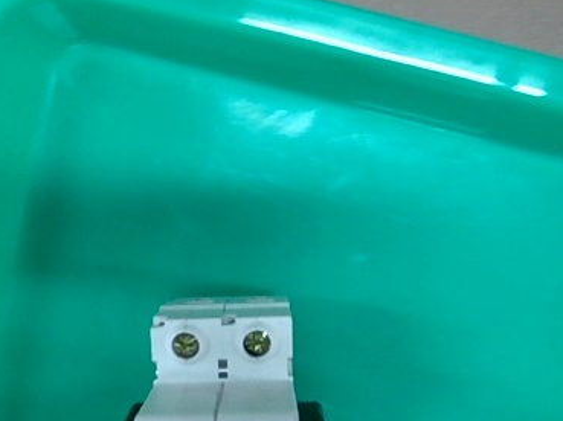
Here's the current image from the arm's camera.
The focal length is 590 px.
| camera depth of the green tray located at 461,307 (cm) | 20.3 |
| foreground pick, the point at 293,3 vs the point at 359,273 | point at 293,3 |
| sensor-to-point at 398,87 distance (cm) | 17.9 |
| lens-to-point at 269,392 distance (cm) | 14.0 |
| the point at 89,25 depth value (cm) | 18.1 |
